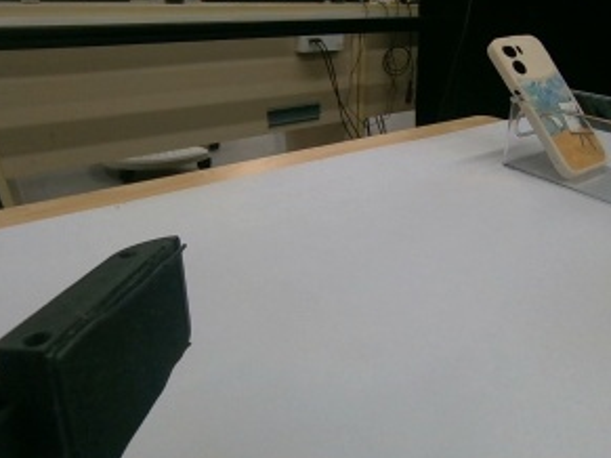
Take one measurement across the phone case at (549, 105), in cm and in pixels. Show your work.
Actual size ≈ 16.6 cm
Edge pixels: (508, 36), (587, 170)
Size in pixels = sqrt((587 - 508)^2 + (170 - 36)^2) = 156 px
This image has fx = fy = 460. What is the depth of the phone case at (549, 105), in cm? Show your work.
Depth = focal length * actual size / size in pixels = 460 * 16.6 / 156 = 48.9 cm
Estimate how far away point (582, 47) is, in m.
1.138
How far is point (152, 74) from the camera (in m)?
1.318
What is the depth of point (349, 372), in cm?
22.6
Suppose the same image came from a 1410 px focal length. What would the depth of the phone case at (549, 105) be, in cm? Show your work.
Depth = focal length * actual size / size in pixels = 1410 * 16.6 / 156 = 150.0 cm
